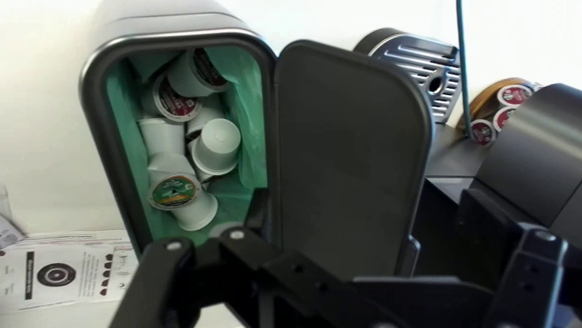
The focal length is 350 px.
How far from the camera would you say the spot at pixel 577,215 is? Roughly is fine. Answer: 12 inches
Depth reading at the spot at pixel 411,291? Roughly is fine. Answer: 4 inches
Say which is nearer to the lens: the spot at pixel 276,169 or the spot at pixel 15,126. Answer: The spot at pixel 276,169
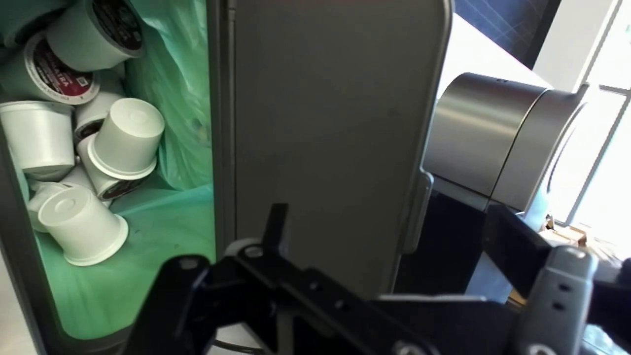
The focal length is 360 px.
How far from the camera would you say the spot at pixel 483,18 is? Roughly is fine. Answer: 102 inches
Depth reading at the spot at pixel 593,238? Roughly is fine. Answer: 47 inches
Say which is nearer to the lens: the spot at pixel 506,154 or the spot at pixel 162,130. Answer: The spot at pixel 162,130
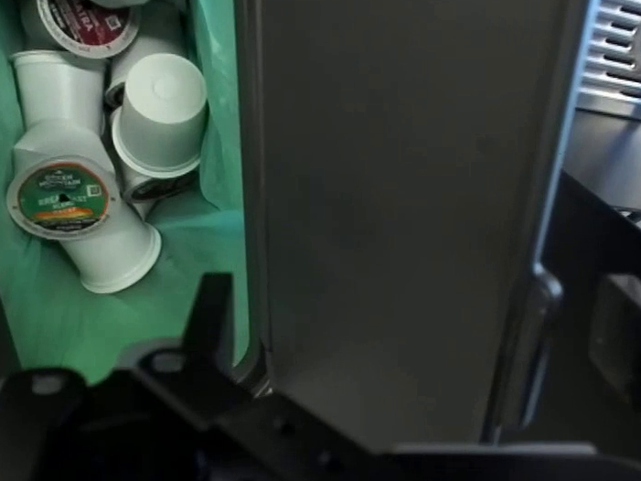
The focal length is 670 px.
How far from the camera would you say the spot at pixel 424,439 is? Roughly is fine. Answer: 8 inches
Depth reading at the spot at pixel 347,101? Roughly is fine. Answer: 7 inches
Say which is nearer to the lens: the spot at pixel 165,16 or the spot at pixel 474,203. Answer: The spot at pixel 474,203
